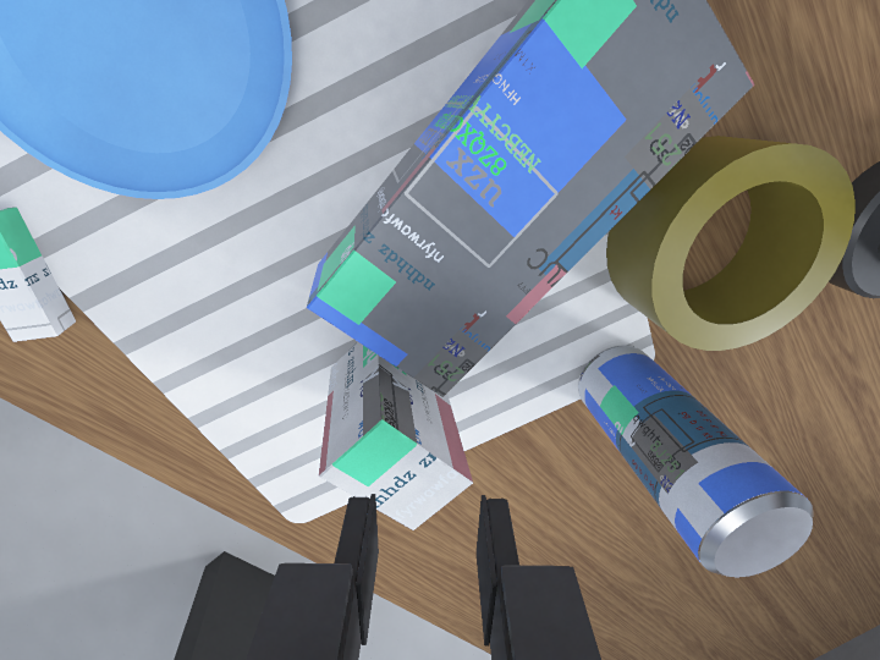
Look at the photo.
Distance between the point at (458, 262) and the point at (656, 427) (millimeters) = 139
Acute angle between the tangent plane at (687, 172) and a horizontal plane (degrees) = 90
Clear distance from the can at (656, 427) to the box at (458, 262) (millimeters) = 95
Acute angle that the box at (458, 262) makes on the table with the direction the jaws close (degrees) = 49
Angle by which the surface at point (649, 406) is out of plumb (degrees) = 0
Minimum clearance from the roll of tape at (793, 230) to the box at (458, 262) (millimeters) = 25
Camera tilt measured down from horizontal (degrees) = 61
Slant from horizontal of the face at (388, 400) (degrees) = 90
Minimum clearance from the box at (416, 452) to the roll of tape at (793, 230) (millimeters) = 122
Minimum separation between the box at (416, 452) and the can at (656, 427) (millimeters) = 93
